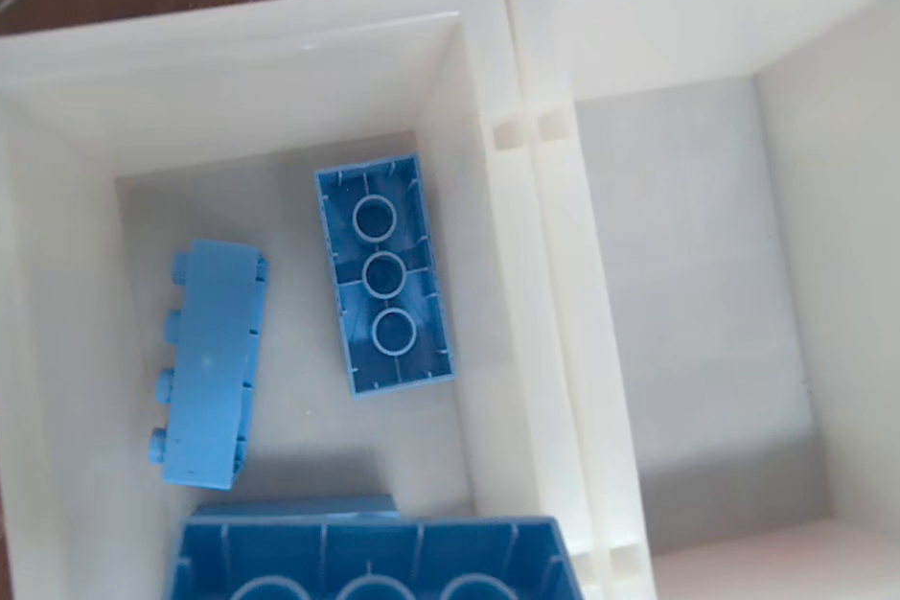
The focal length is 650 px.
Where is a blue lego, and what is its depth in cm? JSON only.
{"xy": [373, 206], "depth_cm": 19.1}
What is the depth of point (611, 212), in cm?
21.8
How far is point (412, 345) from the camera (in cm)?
18.9
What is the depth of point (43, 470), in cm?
13.2
